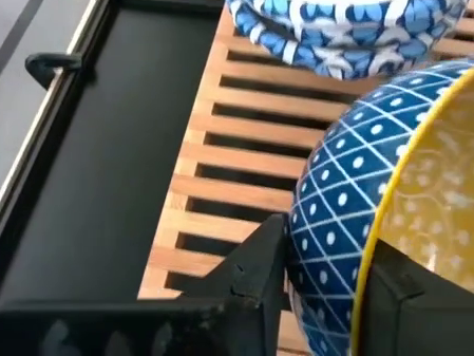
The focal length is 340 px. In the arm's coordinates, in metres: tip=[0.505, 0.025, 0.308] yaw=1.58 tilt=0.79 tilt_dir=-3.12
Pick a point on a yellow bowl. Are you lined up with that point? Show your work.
Yellow bowl: pixel (463, 197)
Going straight down, the gripper lands at: (307, 228)
Offset right in the image ≈ 0.072 m
Offset up in the image ≈ 0.023 m
Image right, in the arm's axes = (cos(yaw), sin(yaw)) = (cos(1.58), sin(1.58)) = (-0.009, 1.000)
Image up, in the arm's axes = (-sin(yaw), cos(yaw)) = (-1.000, -0.009)
Move = offset right × image right + offset up × image up = 0.072 × (-0.009, 1.000) + 0.023 × (-1.000, -0.009) = (-0.024, 0.072) m
New position = tip + move = (0.505, 0.025) + (-0.024, 0.072) = (0.481, 0.097) m
Distance to move = √((-0.024)² + 0.072²) = 0.076 m
Lined up (within 0.02 m)? 0.076 ≥ 0.02, so no
